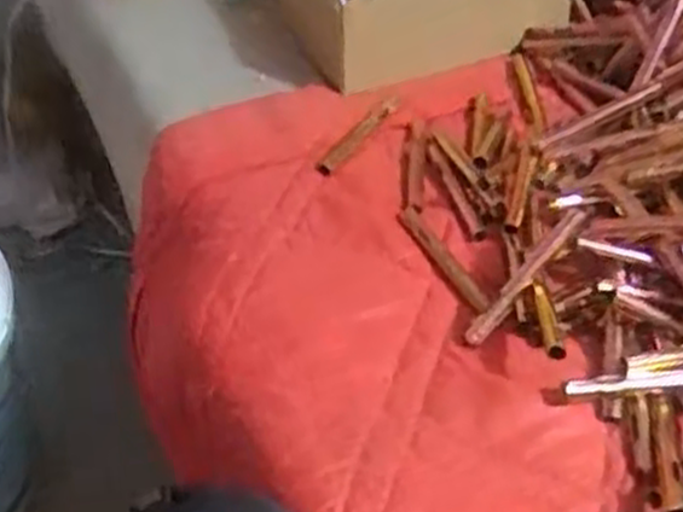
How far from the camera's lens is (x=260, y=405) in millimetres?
487

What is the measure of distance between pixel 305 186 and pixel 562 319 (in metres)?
0.180

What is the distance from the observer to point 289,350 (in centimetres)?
51.2

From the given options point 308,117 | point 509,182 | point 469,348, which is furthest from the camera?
point 308,117

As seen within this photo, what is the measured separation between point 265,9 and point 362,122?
0.222m

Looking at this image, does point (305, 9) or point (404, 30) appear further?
point (305, 9)

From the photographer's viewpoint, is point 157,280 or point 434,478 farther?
point 157,280

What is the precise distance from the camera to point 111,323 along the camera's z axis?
990mm

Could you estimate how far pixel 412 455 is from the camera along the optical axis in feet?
1.515

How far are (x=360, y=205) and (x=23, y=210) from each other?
26.04 inches

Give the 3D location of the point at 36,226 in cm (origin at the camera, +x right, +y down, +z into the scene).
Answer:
(-36.3, -3.5, 113.1)

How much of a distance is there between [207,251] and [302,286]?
0.068 m

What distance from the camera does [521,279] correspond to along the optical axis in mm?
505

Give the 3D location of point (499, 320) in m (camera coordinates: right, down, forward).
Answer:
(0.080, 0.033, 0.507)

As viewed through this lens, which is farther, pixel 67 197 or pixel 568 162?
pixel 67 197

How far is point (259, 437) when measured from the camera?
0.479 meters

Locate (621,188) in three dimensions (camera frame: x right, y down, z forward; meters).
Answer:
(0.156, -0.038, 0.560)

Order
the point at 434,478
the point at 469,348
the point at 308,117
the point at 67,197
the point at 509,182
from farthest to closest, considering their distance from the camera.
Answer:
the point at 67,197
the point at 308,117
the point at 509,182
the point at 469,348
the point at 434,478

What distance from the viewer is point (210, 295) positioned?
540mm

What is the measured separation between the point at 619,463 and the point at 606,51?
1.064 ft

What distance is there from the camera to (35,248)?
114.2 cm

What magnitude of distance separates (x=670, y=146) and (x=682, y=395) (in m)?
0.149

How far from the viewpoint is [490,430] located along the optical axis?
47.1cm
